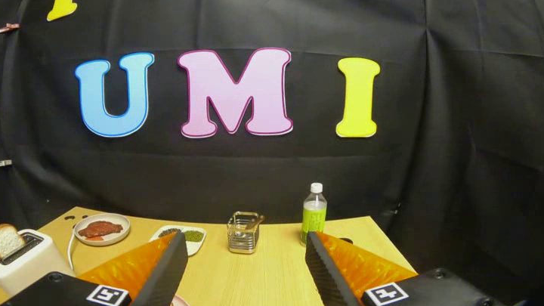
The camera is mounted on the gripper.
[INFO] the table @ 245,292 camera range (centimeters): 47.5
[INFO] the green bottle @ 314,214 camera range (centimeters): 62.4
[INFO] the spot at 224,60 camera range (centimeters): 74.1
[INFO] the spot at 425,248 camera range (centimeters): 86.8
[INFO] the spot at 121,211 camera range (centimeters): 83.6
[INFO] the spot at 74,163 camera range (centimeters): 76.7
